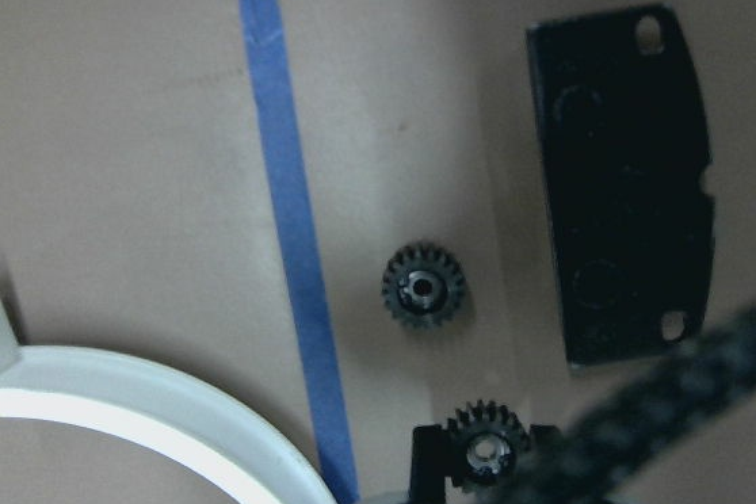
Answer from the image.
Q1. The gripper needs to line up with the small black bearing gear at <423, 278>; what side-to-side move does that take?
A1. 0.016 metres left to line up with the small black bearing gear at <423, 278>.

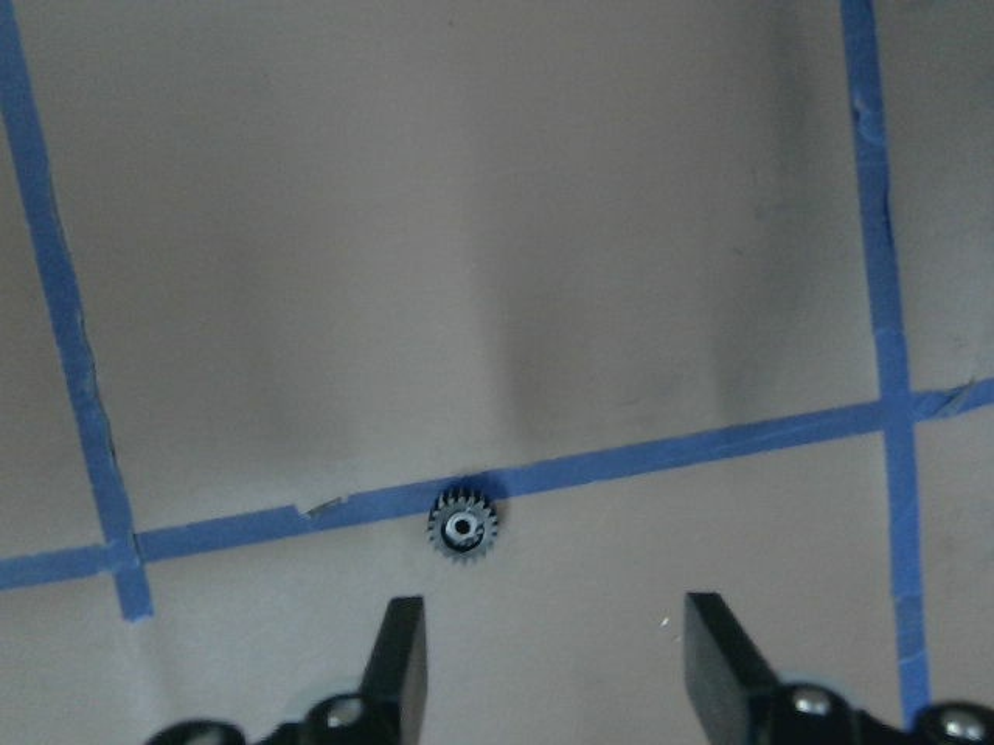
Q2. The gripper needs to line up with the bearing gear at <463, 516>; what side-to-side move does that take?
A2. 0.023 metres left to line up with the bearing gear at <463, 516>.

